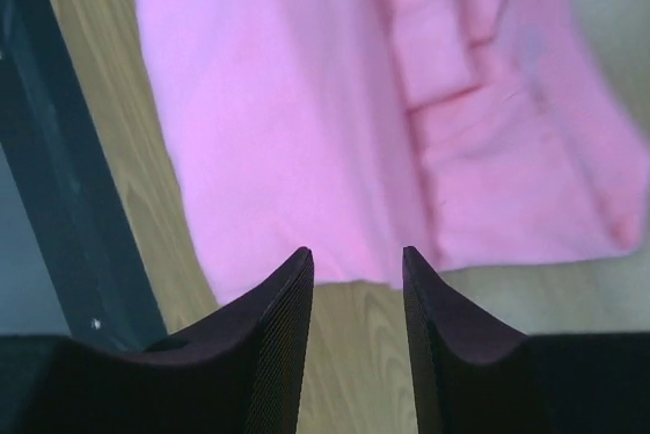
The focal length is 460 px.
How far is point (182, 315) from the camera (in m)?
0.338
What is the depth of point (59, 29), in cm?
33.2
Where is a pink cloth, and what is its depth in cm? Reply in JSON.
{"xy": [377, 85], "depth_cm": 20.9}
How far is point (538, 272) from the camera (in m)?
0.223
